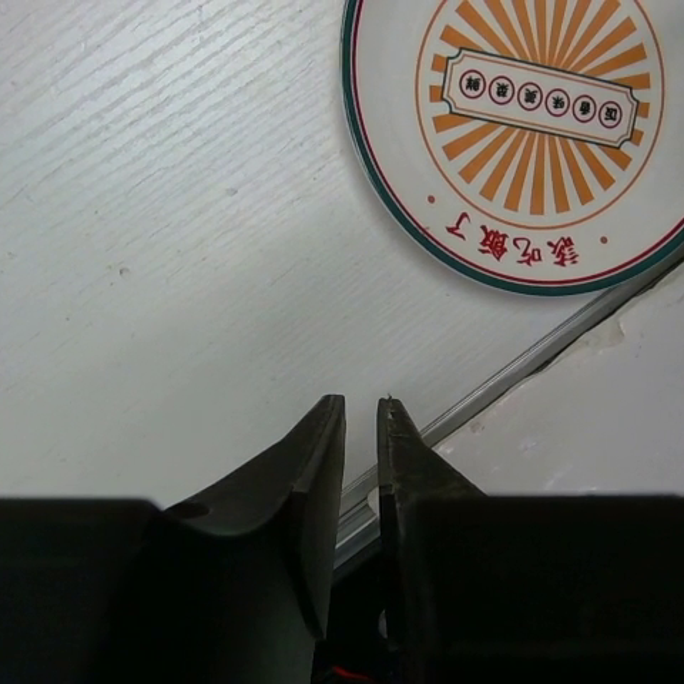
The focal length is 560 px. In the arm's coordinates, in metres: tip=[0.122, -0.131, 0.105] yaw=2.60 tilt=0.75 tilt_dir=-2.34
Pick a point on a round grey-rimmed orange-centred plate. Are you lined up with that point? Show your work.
Round grey-rimmed orange-centred plate: pixel (550, 141)
Going straight down, the gripper lands at: (324, 353)
Error right in the image ≈ 0.097 m
Error up in the image ≈ 0.090 m
Image right, in the arm's axes = (cos(yaw), sin(yaw)) = (cos(2.60), sin(2.60)) = (-0.857, 0.516)
Image up, in the arm's axes = (-sin(yaw), cos(yaw)) = (-0.516, -0.857)
Move = error right × image right + error up × image up = 0.097 × (-0.857, 0.516) + 0.090 × (-0.516, -0.857) = (-0.130, -0.027) m
New position = tip + move = (0.122, -0.131) + (-0.130, -0.027) = (-0.008, -0.158) m
Distance to move = √((-0.130)² + (-0.027)²) = 0.133 m
Lined up (within 0.02 m)? 0.133 ≥ 0.02, so no
